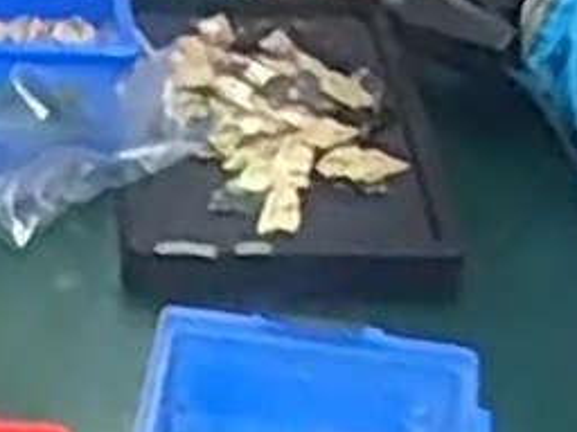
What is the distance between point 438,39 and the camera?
81.3cm

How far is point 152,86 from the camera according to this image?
761mm

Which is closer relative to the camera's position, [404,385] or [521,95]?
[404,385]

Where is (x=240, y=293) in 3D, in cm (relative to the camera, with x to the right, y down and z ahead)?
(-2.2, 3.5, 69.8)

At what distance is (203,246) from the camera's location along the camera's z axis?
70.7 centimetres

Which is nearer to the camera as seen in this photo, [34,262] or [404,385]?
[404,385]

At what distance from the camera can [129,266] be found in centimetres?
69.7

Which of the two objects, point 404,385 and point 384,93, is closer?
point 404,385

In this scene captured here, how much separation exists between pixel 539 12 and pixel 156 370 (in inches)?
12.43

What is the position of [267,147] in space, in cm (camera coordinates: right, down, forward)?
(-1.1, -3.4, 76.8)

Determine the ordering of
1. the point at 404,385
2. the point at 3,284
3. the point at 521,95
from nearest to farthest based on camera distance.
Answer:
the point at 404,385, the point at 3,284, the point at 521,95

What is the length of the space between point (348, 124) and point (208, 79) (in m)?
0.076

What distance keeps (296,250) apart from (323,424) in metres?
0.110

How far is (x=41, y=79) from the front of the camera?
726mm

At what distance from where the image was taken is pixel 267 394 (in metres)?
0.607

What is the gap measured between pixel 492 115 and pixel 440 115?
0.026 meters

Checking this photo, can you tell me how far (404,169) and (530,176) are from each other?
2.99 inches

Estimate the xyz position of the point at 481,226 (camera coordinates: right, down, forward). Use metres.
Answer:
(0.093, 0.005, 0.768)

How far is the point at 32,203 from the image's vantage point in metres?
0.733

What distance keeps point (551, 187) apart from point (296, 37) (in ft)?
0.533

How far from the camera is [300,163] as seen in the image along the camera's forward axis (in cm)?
76.1

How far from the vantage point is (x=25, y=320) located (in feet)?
2.270

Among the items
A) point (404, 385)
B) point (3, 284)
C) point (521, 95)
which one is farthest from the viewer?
point (521, 95)
